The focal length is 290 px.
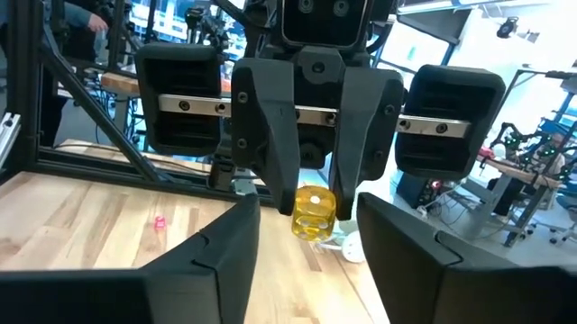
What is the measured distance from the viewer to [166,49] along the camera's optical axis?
0.470 feet

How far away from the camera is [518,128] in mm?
3637

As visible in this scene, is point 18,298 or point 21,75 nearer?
point 18,298

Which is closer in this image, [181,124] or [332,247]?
[181,124]

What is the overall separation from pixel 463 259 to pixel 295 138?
0.214 feet

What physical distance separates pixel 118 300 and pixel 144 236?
1.605 feet

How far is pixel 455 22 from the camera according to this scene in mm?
4299

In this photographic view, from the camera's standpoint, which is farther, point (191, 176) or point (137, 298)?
point (191, 176)

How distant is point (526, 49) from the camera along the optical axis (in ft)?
12.28

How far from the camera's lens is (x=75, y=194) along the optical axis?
509 millimetres

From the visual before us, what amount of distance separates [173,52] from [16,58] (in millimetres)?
500

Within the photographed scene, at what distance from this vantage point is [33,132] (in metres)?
0.51

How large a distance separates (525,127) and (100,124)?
4521 mm

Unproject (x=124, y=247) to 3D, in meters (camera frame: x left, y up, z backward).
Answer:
(0.239, -0.129, -0.430)

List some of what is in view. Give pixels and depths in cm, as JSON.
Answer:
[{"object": "small yellow die", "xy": [314, 214], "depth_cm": 9.0}]

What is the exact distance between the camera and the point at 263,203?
2.209 ft

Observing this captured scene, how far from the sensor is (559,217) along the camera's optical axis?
359.9 cm

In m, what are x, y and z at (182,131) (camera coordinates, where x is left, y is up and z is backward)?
(0.062, 0.017, -0.173)
